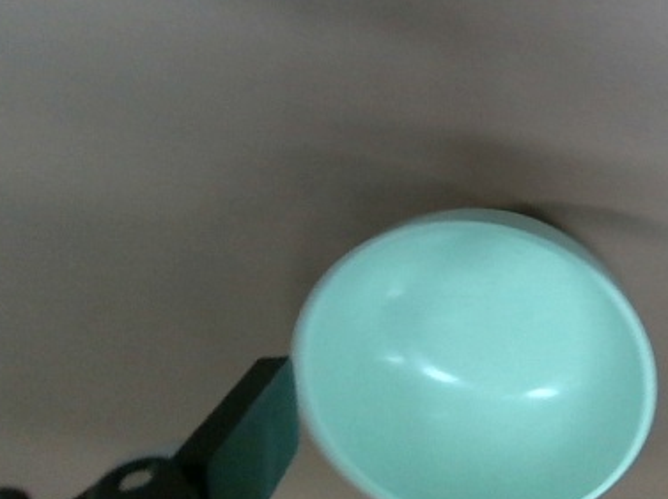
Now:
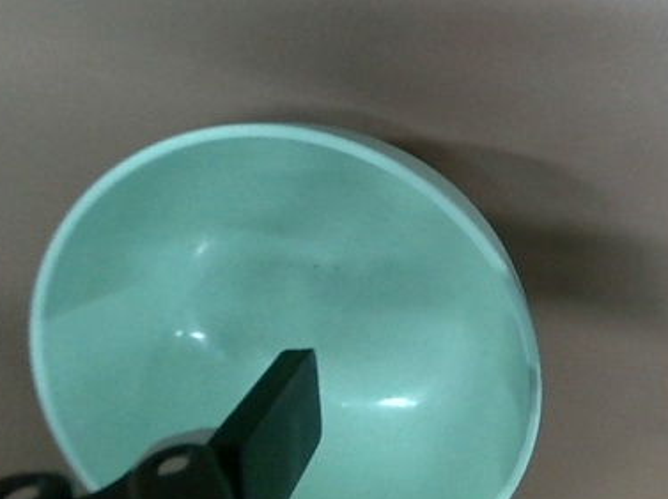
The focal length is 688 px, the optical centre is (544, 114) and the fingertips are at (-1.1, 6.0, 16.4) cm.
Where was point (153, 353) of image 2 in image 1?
[370, 376]
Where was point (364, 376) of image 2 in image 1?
[517, 376]
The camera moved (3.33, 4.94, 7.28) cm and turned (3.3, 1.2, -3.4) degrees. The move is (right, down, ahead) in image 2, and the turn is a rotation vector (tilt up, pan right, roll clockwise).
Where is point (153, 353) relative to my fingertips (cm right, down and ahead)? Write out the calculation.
Match in image 1: (370, 376)
Lens distortion: small
With the camera's turn undone = (370, 376) rotated by (-3.3, -1.2, 3.4) degrees = (333, 412)
Parallax in x = 333 - 153 = 180 px
Pixels from centre = 333 - 544 = -211 px
Depth = (focal length × move right - pixels from centre × move ahead) / parallax = (688 × 3.33 - (-211) × 7.28) / 180 = (2291.04 - (-1536.08)) / 180 = 3827.12 / 180 = 21.3 cm
Right of the camera ≈ -12.3 cm
Down from the camera ≈ 7.5 cm
Offset = (right, down, depth) - fingertips = (-12.3, 7.5, 21.3) - (-1.1, 6.0, 16.4) = (-11.2, 1.5, 4.9) cm
Would the fingertips close on that exact spot? no
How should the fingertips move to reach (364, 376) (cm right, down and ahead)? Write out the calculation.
Match in image 1: (517, 376)
Lens distortion: small
With the camera's turn undone = (517, 376) rotated by (-3.3, -1.2, 3.4) degrees = (485, 420)
Parallax in x = 485 - 364 = 121 px
Pixels from centre = 485 - 544 = -59 px
Depth = (focal length × move right - pixels from centre × move ahead) / parallax = (688 × 3.33 - (-59) × 7.28) / 121 = (2291.04 - (-429.52)) / 121 = 2720.56 / 121 = 22.5 cm
Right of the camera = (x - centre x) × depth / focal length = (364 - 544) × 22.5 / 688 = -5.9 cm
Down from the camera = (y - centre y) × depth / focal length = (376 - 114) × 22.5 / 688 = 8.6 cm
Offset = (right, down, depth) - fingertips = (-5.9, 8.6, 22.5) - (-1.1, 6.0, 16.4) = (-4.8, 2.6, 6.1) cm
Would the fingertips close on that exact spot? no
